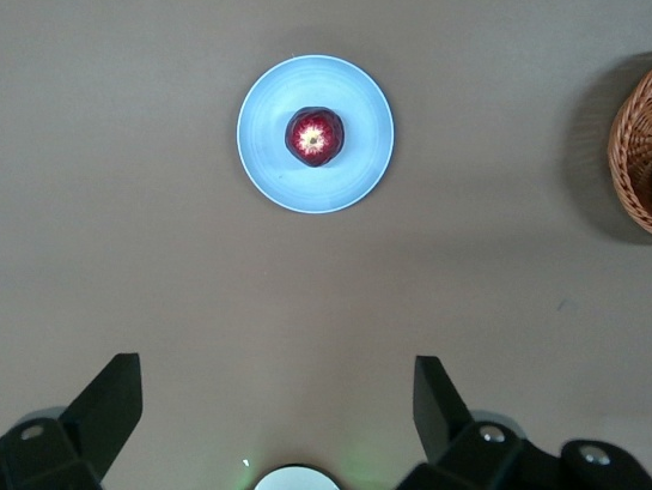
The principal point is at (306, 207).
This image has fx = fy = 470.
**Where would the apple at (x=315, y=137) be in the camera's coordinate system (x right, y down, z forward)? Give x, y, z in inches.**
(0.4, -3.2, 20.9)

